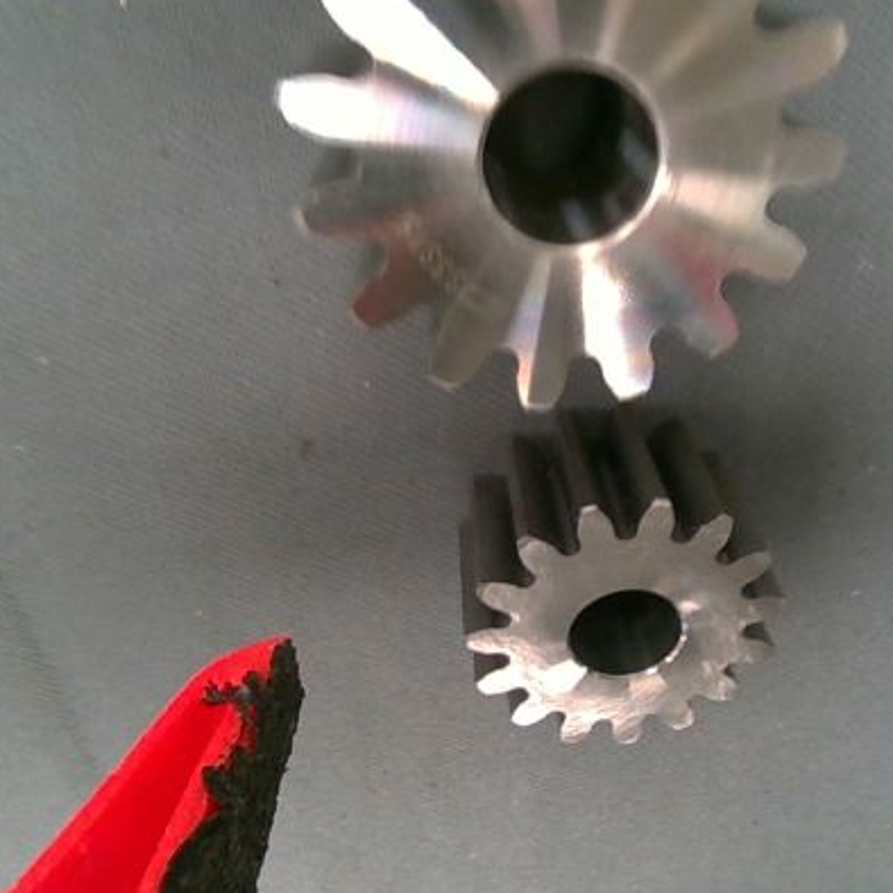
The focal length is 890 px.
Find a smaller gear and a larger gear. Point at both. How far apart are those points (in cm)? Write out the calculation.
Smaller gear: at (619, 615), depth ≈ 12.8 cm
Larger gear: at (567, 148), depth ≈ 10.8 cm
Offset in the image plane ≈ 6.1 cm
Depth offset = 12.8 - 10.8 = 2.0 cm
Total distance = sqrt(offset in the image plane^2 + depth offset^2) = sqrt(6.1^2 + 2.0^2) = 6.4 cm
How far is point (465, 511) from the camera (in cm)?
13.7
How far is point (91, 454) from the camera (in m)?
0.125
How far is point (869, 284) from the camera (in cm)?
12.3
